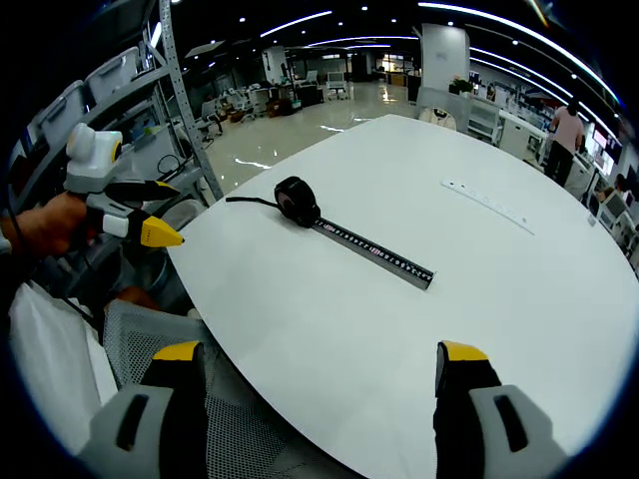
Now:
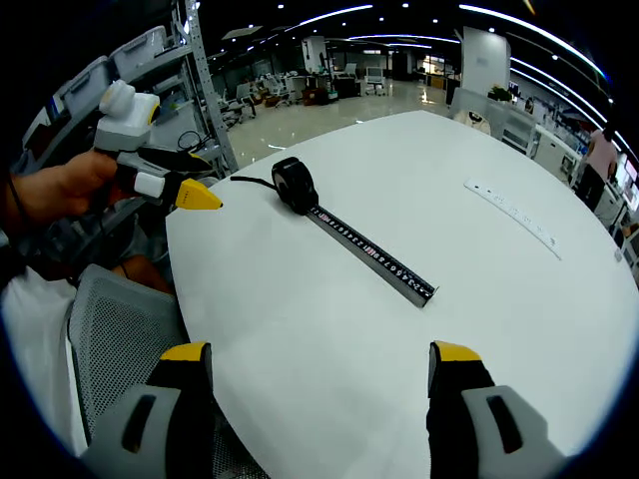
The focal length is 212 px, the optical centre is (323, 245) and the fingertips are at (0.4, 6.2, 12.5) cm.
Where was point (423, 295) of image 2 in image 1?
[425, 279]
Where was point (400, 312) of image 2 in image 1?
[405, 298]
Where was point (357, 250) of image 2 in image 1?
[364, 252]
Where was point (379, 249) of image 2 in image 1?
[383, 249]
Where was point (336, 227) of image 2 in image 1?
[342, 234]
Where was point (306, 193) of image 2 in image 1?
[310, 208]
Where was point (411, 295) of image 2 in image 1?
[415, 281]
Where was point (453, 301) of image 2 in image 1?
[451, 283]
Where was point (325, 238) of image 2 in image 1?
[333, 245]
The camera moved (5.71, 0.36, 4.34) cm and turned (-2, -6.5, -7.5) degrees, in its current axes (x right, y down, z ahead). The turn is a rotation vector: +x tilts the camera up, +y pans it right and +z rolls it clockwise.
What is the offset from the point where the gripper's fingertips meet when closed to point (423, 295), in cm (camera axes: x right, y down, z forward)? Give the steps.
In image 1: (425, 279)
Lens distortion: too large to triangulate
Estimated depth ≈ 22.5 cm
Right of the camera ≈ 11.7 cm
Down from the camera ≈ 5.9 cm
Offset = (right, down, depth) - fingertips = (11.7, 5.9, 22.5) - (0.4, 6.2, 12.5) = (11.3, -0.3, 10.0) cm
Is that point where the fingertips would close? no
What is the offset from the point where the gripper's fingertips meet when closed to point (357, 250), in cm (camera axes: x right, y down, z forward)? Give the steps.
In image 1: (364, 252)
Lens distortion: small
Without the rotation = (364, 252) rotated by (2, 6.5, 7.5) degrees = (389, 252)
Parallax in x = 389 - 357 = 32 px
Pixels from centre = 389 - 323 = 66 px
Depth = (focal length * move right - pixels from centre * move ahead) / parallax = (212 * 5.71 - 66 * 4.34) / 32 = (1210.52 - 286.44) / 32 = 924.08 / 32 = 28.9 cm
Right of the camera = (x - centre x) * depth / focal length = (357 - 323) * 28.9 / 212 = 4.6 cm
Down from the camera = (y - centre y) * depth / focal length = (250 - 245) * 28.9 / 212 = 0.7 cm
Offset = (right, down, depth) - fingertips = (4.6, 0.7, 28.9) - (0.4, 6.2, 12.5) = (4.2, -5.5, 16.4) cm
Is that point where the fingertips would close? no
